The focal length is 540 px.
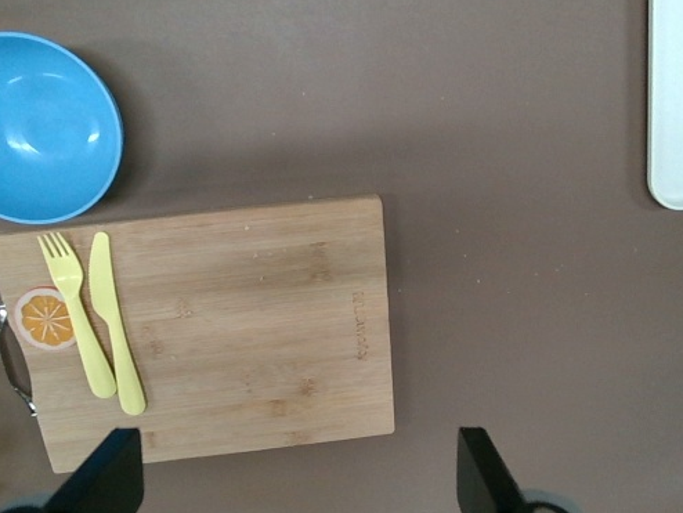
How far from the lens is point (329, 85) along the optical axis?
431mm

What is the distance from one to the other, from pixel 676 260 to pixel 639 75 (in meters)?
0.182

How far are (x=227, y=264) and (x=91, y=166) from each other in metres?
0.132

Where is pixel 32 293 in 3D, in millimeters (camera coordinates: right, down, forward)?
(-260, 31, 445)

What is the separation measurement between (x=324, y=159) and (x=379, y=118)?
58 millimetres

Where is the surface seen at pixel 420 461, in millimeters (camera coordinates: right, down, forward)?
(82, 210, 559)

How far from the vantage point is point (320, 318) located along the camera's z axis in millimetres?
481

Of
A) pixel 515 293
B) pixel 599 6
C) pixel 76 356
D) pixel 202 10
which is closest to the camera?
pixel 202 10

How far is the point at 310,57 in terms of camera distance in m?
0.422

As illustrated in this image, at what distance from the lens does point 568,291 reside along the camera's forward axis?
0.512 meters

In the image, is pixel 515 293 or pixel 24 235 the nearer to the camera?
pixel 24 235

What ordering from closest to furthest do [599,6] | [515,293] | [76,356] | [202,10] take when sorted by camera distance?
[202,10], [599,6], [76,356], [515,293]

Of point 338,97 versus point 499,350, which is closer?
point 338,97

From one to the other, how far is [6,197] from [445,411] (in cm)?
43.4

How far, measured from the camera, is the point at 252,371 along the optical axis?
0.492m

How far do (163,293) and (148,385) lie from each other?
91mm

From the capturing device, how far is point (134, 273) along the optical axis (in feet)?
1.481

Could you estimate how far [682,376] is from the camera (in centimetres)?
55.7

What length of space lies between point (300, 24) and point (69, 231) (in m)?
0.252

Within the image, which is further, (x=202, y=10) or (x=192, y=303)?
(x=192, y=303)

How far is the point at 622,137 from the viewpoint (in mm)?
469

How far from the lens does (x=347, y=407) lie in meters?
0.514

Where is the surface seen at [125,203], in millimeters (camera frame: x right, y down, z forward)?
(-182, -44, 446)
